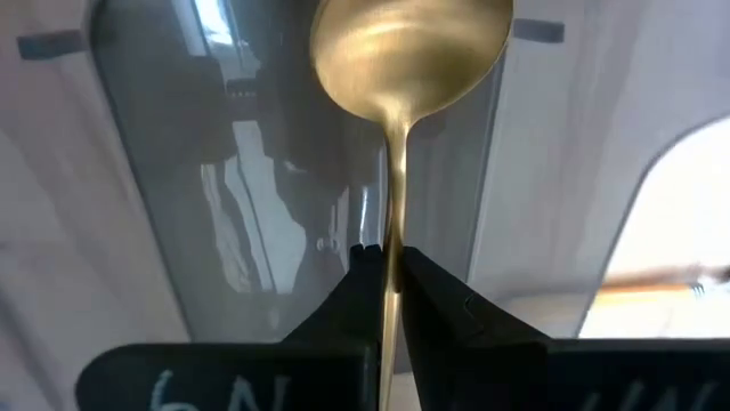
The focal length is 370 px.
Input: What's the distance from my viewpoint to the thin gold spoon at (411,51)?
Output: 9cm
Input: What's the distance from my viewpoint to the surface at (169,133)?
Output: 11cm
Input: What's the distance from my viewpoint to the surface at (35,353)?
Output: 15cm
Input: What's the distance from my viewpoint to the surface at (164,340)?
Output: 15cm
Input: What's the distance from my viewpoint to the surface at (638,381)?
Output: 4cm
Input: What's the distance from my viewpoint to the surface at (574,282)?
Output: 18cm
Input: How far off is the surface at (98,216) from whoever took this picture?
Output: 12cm
